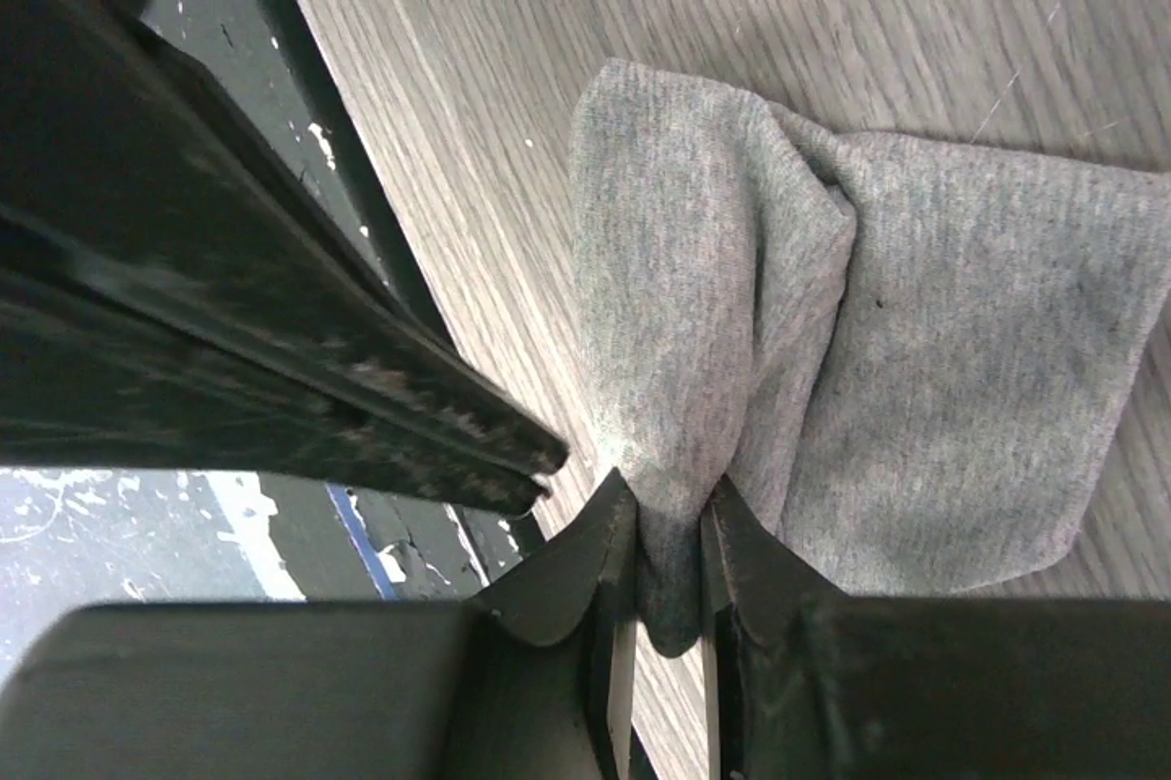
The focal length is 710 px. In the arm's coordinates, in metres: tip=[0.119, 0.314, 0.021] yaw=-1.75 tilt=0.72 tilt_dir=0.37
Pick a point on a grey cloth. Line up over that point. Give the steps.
Grey cloth: at (869, 299)
Where the gripper would land: (691, 464)
Error right in the picture ≈ 0.038 m
Error up in the picture ≈ 0.040 m
Picture right, in the arm's axes = (cos(yaw), sin(yaw)) = (cos(-1.75), sin(-1.75)) = (-0.178, -0.984)
Picture up, in the arm's axes = (-sin(yaw), cos(yaw)) = (0.984, -0.178)
Move = error right × picture right + error up × picture up = 0.038 × (-0.178, -0.984) + 0.040 × (0.984, -0.178) = (0.033, -0.045) m
Goal = tip + move = (0.119, 0.314) + (0.033, -0.045) = (0.152, 0.269) m
Distance to move = √(0.033² + (-0.045)²) = 0.056 m
Lined up already (within 0.02 m)? 0.056 ≥ 0.02, so no
